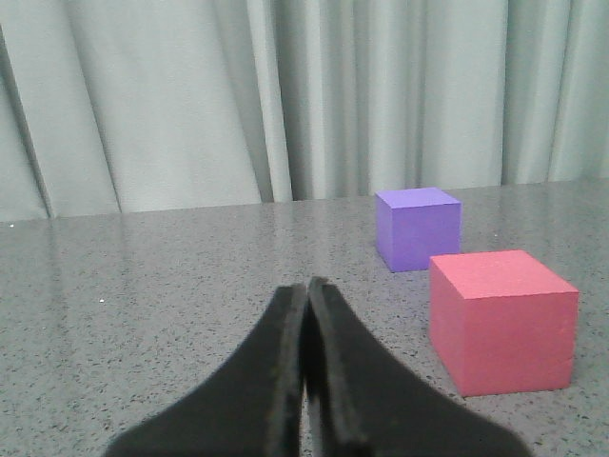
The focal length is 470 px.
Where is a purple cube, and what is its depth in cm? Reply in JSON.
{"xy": [417, 219], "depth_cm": 40.4}
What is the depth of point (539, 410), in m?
0.243
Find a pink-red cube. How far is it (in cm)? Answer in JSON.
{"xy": [504, 311], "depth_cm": 24.3}
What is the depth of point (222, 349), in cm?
31.3
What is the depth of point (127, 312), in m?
0.373
